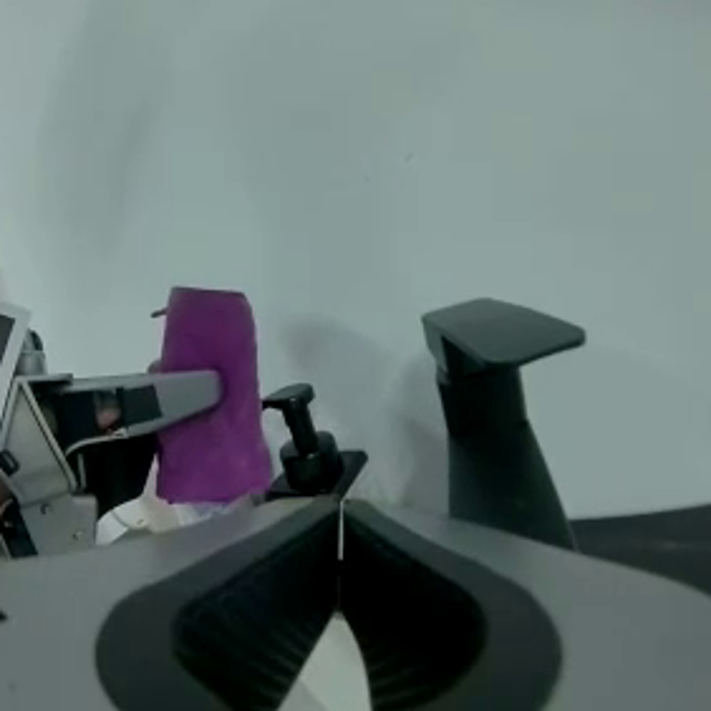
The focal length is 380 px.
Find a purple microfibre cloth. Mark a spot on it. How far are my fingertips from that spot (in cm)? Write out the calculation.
Where the fingertips would meet: pixel (311, 492), depth ≈ 10.7 cm
Purple microfibre cloth: pixel (215, 457), depth ≈ 23.3 cm
Forward = object depth − fingertip depth = 23.3 − 10.7 = 12.6 cm
Right of the fingertips ≈ -7.0 cm
Down from the fingertips ≈ 4.1 cm
Distance = √(forward² + right² + down²) = √(12.6² + (-7.0)² + 4.1²) = 15.0 cm
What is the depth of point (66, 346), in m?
0.516
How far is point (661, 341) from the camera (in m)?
0.195
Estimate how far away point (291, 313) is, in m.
0.312
